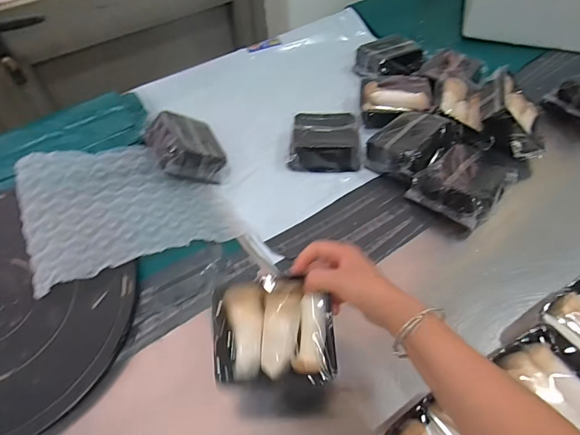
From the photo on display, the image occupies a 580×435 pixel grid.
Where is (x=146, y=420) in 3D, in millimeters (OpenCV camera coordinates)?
(-184, 262, 510)

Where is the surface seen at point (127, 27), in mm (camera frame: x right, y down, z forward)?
(-412, -481, 1005)

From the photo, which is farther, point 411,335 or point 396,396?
point 396,396

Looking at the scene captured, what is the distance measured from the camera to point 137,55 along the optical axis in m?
1.10

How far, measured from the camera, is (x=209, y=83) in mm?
912

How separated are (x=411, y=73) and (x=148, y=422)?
2.709 feet

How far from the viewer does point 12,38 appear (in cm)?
83.5

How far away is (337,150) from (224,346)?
1.342 feet

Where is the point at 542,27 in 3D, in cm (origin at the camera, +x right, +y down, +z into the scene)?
(59.1, -44.3, 92.5)

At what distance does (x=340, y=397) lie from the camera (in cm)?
51.9

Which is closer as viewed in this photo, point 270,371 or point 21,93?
point 270,371

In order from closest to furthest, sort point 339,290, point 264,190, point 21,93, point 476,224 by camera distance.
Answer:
point 339,290, point 476,224, point 264,190, point 21,93

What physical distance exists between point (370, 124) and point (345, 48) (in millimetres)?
339

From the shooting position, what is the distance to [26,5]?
31.91 inches

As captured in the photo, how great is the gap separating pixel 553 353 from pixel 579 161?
689 mm

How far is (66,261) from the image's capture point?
561mm

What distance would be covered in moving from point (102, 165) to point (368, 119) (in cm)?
50.6

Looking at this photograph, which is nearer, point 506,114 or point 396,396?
point 396,396

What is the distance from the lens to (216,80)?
921 mm

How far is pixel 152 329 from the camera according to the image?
22.09 inches

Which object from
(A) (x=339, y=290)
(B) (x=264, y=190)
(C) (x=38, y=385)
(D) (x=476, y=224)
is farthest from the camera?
(B) (x=264, y=190)

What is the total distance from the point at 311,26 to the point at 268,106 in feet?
1.03

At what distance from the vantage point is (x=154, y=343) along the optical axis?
558 millimetres
